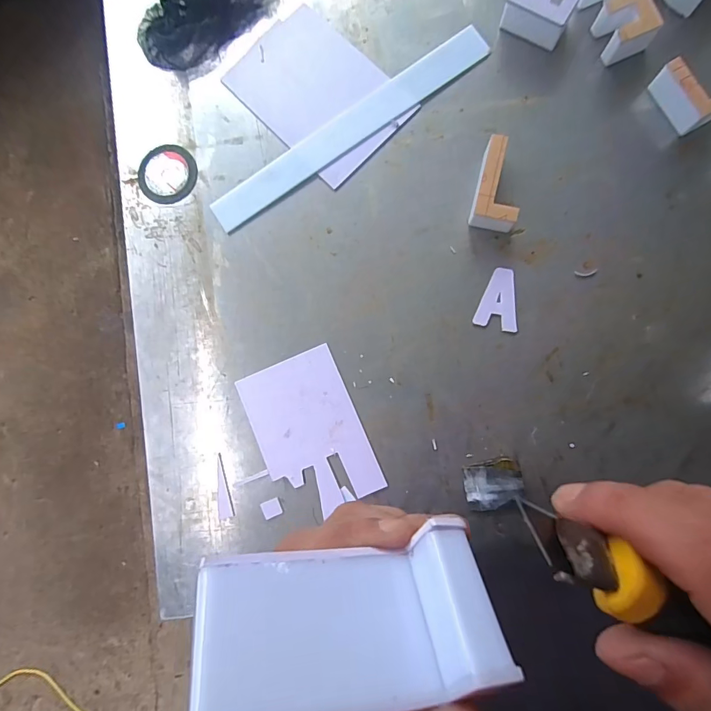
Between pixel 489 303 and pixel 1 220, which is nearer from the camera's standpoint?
pixel 489 303

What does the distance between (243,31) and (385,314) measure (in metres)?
0.492

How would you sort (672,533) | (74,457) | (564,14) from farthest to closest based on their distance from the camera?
1. (74,457)
2. (564,14)
3. (672,533)

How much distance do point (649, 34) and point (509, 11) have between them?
0.633 feet

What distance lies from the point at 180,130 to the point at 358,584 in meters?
0.709

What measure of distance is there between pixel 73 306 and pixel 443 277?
1.441 metres

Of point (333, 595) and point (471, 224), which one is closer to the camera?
point (333, 595)

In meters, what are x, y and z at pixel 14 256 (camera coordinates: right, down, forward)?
(-1.223, -0.356, 1.535)

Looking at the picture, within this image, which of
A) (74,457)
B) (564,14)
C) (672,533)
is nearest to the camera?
(672,533)

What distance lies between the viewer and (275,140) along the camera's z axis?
2.077 feet

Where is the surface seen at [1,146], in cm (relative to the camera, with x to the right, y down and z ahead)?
(-128.9, -76.1, 155.7)

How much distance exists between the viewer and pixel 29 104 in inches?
60.33

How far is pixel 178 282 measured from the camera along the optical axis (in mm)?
626

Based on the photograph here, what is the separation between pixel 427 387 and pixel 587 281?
25.8 cm

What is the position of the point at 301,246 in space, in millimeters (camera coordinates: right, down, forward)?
(-77, -157, 614)

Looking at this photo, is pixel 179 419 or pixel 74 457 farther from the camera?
pixel 74 457

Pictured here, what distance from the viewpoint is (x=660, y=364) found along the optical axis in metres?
0.551

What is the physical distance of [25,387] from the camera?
1498 mm

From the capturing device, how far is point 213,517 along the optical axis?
58.9 centimetres

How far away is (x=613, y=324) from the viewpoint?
56.2 cm

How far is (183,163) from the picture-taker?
0.645m

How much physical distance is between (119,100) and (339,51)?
34.3cm

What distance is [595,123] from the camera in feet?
1.955
